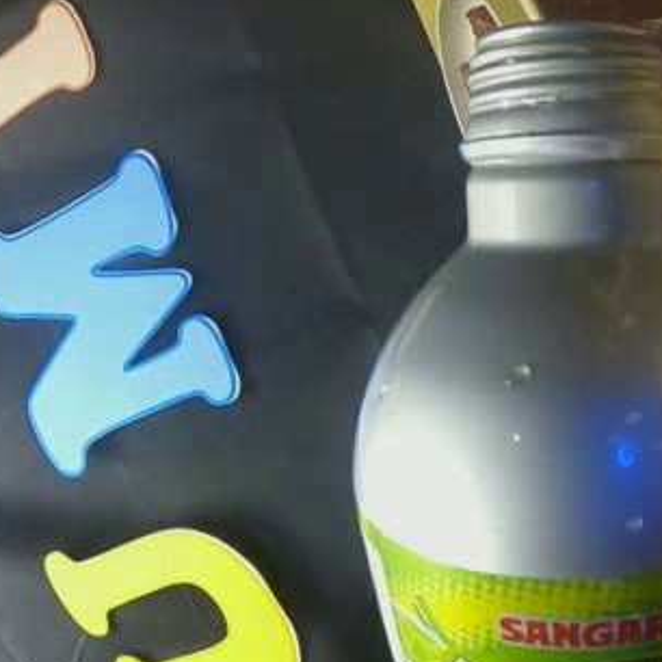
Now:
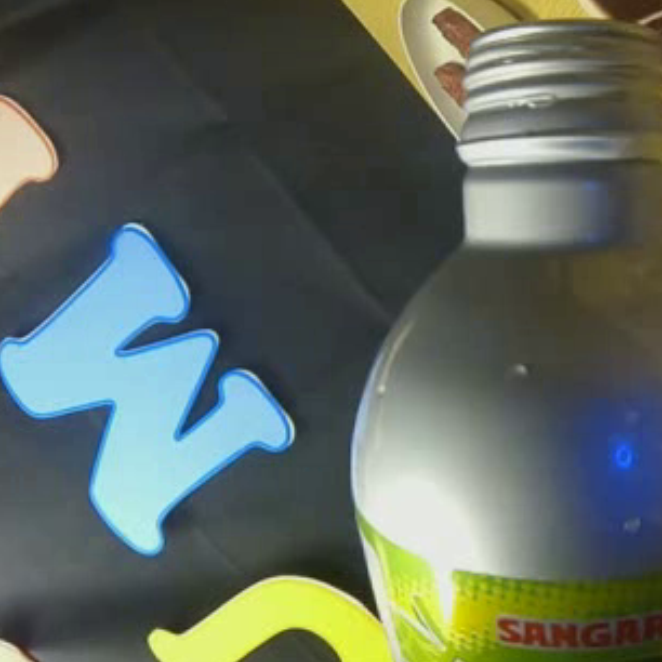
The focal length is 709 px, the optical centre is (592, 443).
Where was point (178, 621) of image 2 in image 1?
[78, 549]
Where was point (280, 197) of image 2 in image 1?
[290, 157]
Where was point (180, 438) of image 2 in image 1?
[128, 369]
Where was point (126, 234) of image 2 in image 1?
[134, 159]
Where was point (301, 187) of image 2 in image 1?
[314, 151]
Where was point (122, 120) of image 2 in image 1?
[165, 48]
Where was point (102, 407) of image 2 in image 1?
[63, 321]
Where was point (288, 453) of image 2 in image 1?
[228, 408]
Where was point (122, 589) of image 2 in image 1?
[33, 503]
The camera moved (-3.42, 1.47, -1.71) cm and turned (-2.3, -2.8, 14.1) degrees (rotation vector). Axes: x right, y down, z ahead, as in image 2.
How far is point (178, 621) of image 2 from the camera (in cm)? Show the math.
In image 1: (78, 549)
Lens distortion: too large to triangulate
Depth: about 78.9 cm
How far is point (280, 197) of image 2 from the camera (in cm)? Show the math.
In image 1: (290, 157)
Lens distortion: too large to triangulate
Depth: about 71.2 cm
